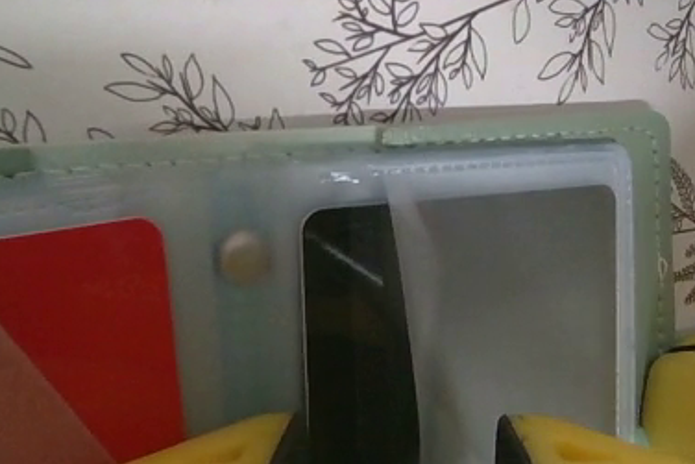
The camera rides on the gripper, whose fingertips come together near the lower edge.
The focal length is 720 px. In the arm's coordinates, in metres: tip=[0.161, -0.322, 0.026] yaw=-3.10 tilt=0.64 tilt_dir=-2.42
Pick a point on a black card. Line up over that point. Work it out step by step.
Black card: pixel (346, 350)
Spot straight below the gripper: (375, 427)
Error right in the image ≈ -0.005 m
Error up in the image ≈ 0.011 m
Image right, in the arm's axes = (cos(yaw), sin(yaw)) = (cos(-3.10), sin(-3.10)) = (-0.999, -0.042)
Image up, in the arm's axes = (-sin(yaw), cos(yaw)) = (0.042, -0.999)
Move = error right * image right + error up * image up = -0.005 * (-0.999, -0.042) + 0.011 * (0.042, -0.999) = (0.005, -0.011) m
New position = tip + move = (0.161, -0.322) + (0.005, -0.011) = (0.166, -0.333) m
Distance to move = sqrt(0.005^2 + (-0.011)^2) = 0.012 m
Lined up before the move (within 0.02 m)? 0.012 < 0.02, so yes
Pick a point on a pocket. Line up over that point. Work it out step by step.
Pocket: pixel (522, 294)
Spot straight below the gripper: (375, 427)
Error right in the image ≈ 0.028 m
Error up in the image ≈ 0.015 m
Image right, in the arm's axes = (cos(yaw), sin(yaw)) = (cos(-3.10), sin(-3.10)) = (-0.999, -0.042)
Image up, in the arm's axes = (-sin(yaw), cos(yaw)) = (0.042, -0.999)
Move = error right * image right + error up * image up = 0.028 * (-0.999, -0.042) + 0.015 * (0.042, -0.999) = (-0.027, -0.016) m
New position = tip + move = (0.161, -0.322) + (-0.027, -0.016) = (0.134, -0.338) m
Distance to move = sqrt((-0.027)^2 + (-0.016)^2) = 0.031 m
Lined up before the move (within 0.02 m)? 0.031 >= 0.02, so no
